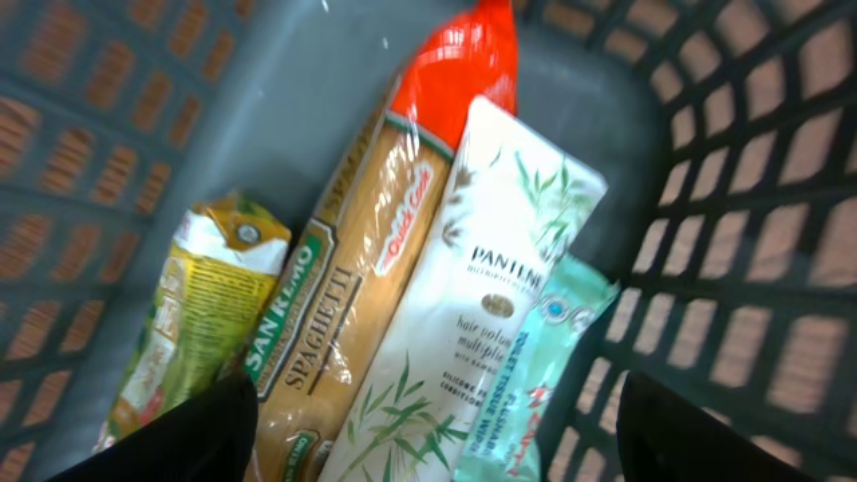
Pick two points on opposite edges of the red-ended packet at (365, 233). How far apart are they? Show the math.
Real size ≈ 5.0 cm
Edge pixels: (315, 209), (417, 259)
Apparent size = √((417 − 315)² + (259 − 209)²) = 114 px
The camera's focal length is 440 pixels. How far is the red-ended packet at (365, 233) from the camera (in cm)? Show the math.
Depth = focal length × real size ÷ apparent size = 440 × 5.0 ÷ 114 = 19.3 cm
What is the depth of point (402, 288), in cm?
18.5
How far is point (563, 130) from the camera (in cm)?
23.9
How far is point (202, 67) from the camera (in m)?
0.208
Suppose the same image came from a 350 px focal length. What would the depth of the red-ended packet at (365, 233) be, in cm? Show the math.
Depth = focal length × real size ÷ apparent size = 350 × 5.0 ÷ 114 = 15.4 cm
